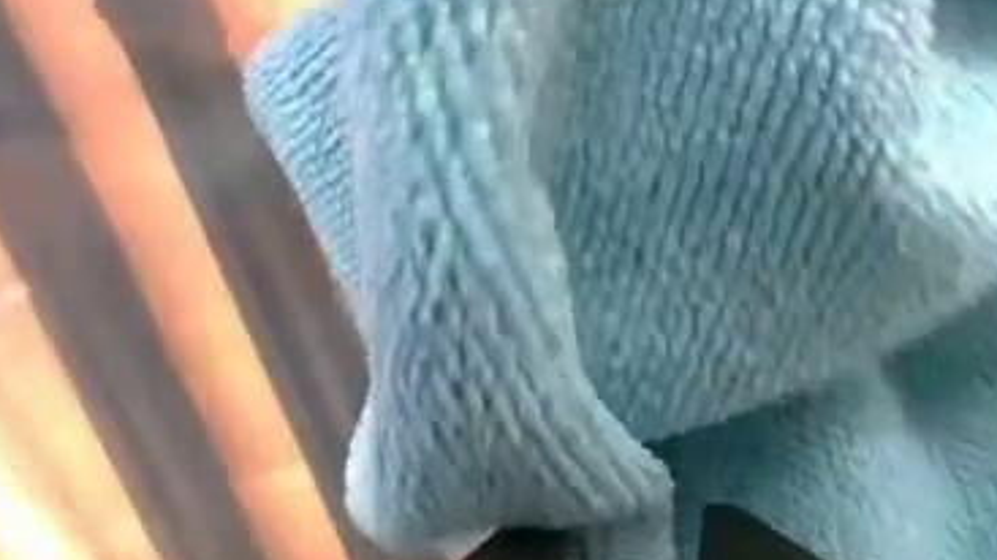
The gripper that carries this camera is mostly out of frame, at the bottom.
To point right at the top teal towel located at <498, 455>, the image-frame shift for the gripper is up.
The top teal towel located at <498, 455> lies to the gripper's left.
